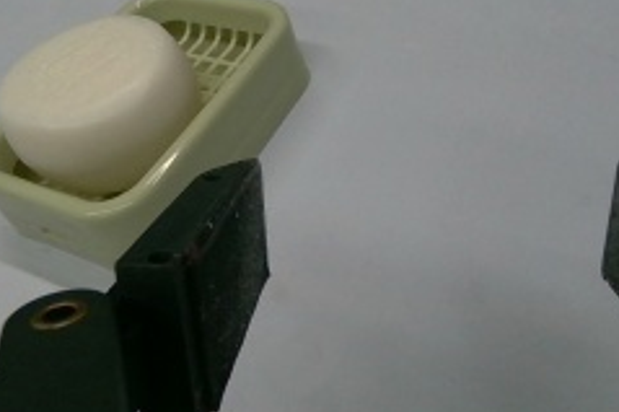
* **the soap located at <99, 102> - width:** 0.064 meters.
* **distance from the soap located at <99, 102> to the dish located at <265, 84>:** 0.062 meters.
